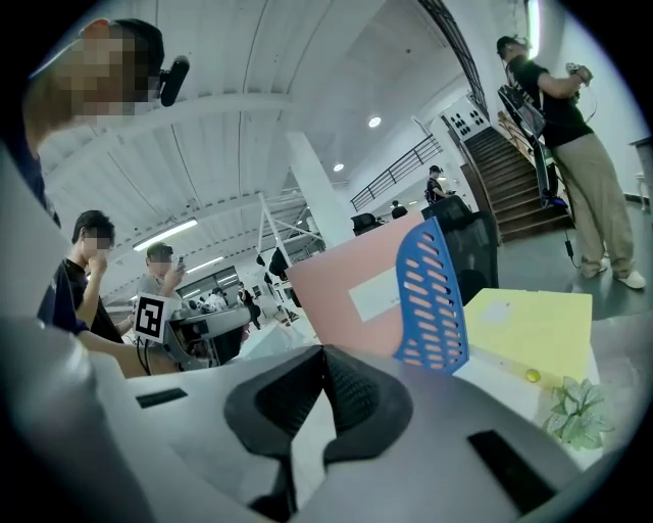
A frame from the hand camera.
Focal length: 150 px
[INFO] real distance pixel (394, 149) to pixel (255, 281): 24 ft
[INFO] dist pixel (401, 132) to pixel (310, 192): 20 ft
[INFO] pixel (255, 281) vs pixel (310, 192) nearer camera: Pixel (310, 192)
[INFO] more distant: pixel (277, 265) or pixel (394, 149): Pixel (394, 149)
